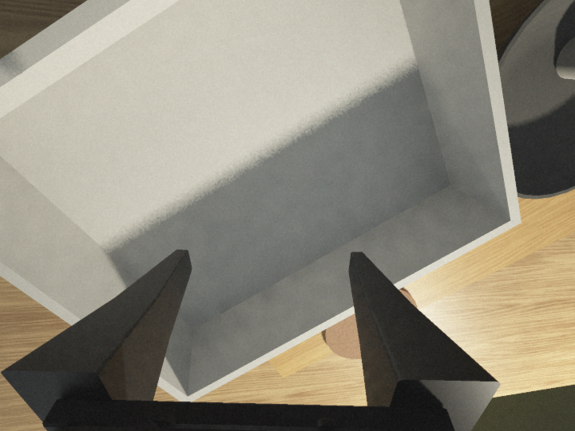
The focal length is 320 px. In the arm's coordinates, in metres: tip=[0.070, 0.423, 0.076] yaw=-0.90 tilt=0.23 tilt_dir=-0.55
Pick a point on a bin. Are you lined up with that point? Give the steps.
Bin: pixel (249, 161)
Where the gripper would land: (246, 167)
Offset right in the picture ≈ 0.003 m
Offset up in the picture ≈ 0.004 m
Picture right, in the arm's axes = (cos(yaw), sin(yaw)) = (cos(-0.90), sin(-0.90)) = (0.622, -0.783)
Picture up, in the arm's axes = (-sin(yaw), cos(yaw)) = (0.783, 0.622)
Move = offset right · picture right + offset up · picture up = 0.003 · (0.622, -0.783) + 0.004 · (0.783, 0.622) = (0.005, 0.000) m
New position = tip + move = (0.070, 0.423) + (0.005, 0.000) = (0.075, 0.423) m
Distance to move = √(0.005² + 0.000²) = 0.005 m
Lined up (within 0.02 m)? 0.005 < 0.02, so yes
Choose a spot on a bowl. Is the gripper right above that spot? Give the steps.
Bowl: pixel (540, 100)
Where the gripper would land: (246, 167)
Offset right in the picture ≈ 0.227 m
Offset up in the picture ≈ 0.038 m
Picture right, in the arm's axes = (cos(yaw), sin(yaw)) = (cos(-0.90), sin(-0.90)) = (0.622, -0.783)
Picture up, in the arm's axes = (-sin(yaw), cos(yaw)) = (0.783, 0.622)
Move = offset right · picture right + offset up · picture up = 0.227 · (0.622, -0.783) + 0.038 · (0.783, 0.622) = (0.171, -0.154) m
New position = tip + move = (0.070, 0.423) + (0.171, -0.154) = (0.241, 0.269) m
Distance to move = √(0.171² + (-0.154)²) = 0.230 m
Lined up (within 0.02 m)? 0.230 ≥ 0.02, so no
